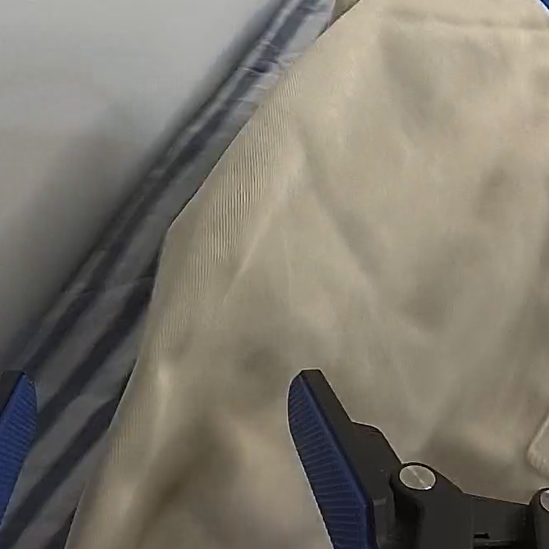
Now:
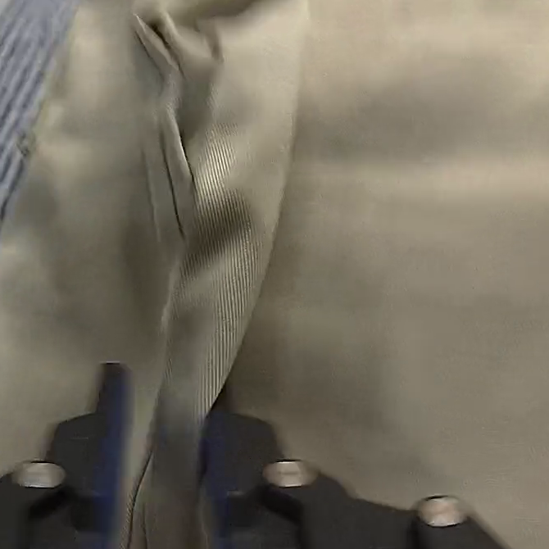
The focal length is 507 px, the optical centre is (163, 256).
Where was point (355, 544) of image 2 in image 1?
on the gripper
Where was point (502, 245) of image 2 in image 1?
out of view
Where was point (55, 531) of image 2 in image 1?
on the gripper
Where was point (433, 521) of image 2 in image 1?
on the gripper
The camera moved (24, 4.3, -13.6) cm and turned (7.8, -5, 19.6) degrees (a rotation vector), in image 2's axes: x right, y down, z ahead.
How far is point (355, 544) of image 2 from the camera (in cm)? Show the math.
Match in image 1: it moves with the camera, so can't triangulate
Depth: about 6.2 cm
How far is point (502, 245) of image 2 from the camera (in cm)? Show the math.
Match in image 1: out of view, so can't triangulate
Depth: about 11.8 cm
